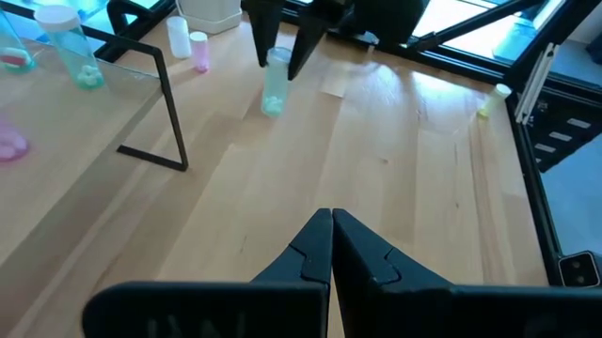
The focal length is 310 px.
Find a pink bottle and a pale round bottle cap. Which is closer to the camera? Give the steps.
Pink bottle: at (199, 42), depth: about 49.1 cm
Pale round bottle cap: at (57, 18), depth: about 22.6 cm
Depths: 22.6 < 49.1
Closer to the camera: pale round bottle cap
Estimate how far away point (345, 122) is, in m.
0.515
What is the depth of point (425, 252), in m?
0.397
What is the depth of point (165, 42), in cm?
56.0
